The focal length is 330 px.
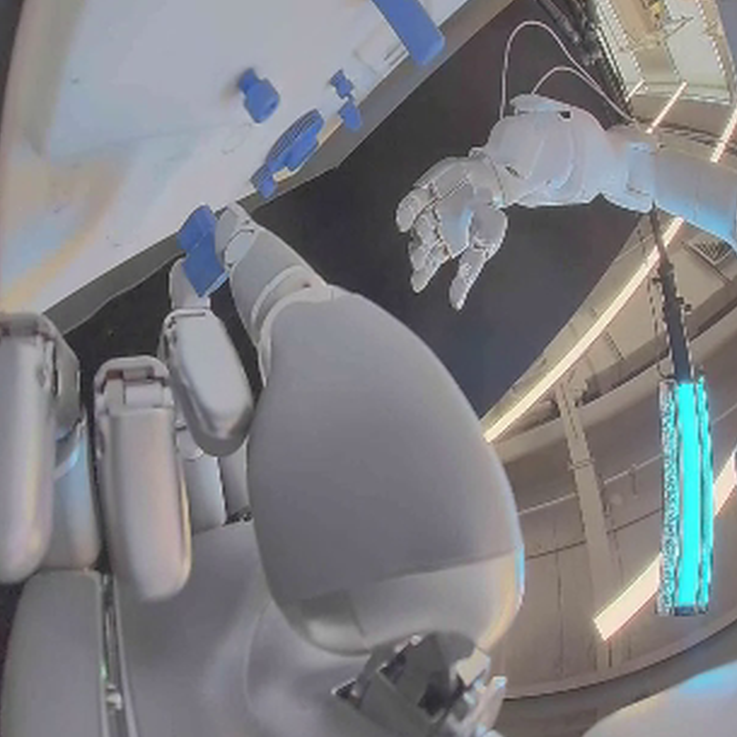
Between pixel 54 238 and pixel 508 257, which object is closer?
pixel 54 238

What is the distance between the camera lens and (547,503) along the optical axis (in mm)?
2637

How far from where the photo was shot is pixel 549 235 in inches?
49.69

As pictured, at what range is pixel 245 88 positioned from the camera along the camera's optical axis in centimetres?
9.7

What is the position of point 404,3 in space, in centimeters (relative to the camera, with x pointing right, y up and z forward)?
(2.3, 11.6, 10.1)

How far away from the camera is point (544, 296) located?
1.359m

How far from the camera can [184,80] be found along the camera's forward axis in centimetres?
7.0

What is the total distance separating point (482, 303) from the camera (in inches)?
53.17

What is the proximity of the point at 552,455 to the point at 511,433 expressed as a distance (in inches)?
19.26

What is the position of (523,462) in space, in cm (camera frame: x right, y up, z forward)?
(155.3, -75.1, 312.0)

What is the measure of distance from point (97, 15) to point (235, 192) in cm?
24.3

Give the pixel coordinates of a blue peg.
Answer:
[201, 247]

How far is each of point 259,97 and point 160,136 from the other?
0.126 ft

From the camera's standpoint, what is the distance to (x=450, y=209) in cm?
34.4

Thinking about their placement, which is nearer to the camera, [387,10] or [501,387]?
[387,10]

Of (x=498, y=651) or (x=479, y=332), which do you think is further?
(x=498, y=651)

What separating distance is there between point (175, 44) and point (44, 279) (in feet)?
0.384

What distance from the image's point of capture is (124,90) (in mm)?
52
